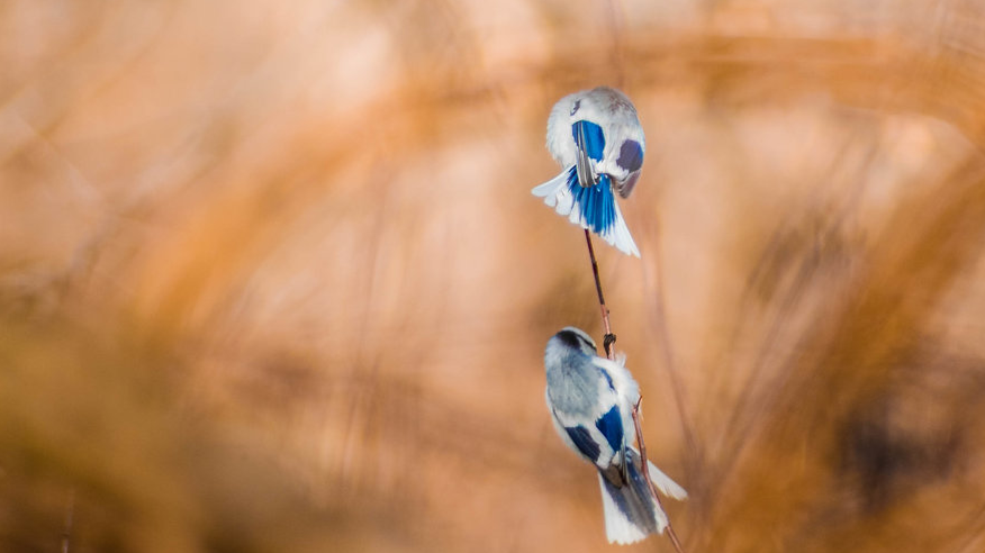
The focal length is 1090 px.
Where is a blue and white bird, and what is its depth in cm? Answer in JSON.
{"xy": [605, 433], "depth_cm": 56.2}
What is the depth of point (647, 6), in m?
0.707
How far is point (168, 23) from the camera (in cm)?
69.6
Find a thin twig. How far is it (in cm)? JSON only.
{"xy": [670, 528], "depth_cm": 58.5}
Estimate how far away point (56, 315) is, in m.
0.684
